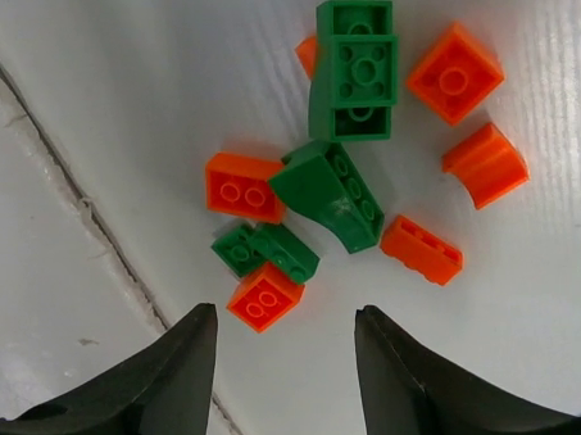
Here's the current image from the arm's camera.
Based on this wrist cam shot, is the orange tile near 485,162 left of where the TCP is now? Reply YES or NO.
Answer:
NO
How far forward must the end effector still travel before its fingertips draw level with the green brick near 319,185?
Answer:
approximately 0.8 inches
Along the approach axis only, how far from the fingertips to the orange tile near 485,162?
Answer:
approximately 0.8 inches
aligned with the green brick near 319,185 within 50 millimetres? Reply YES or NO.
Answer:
YES
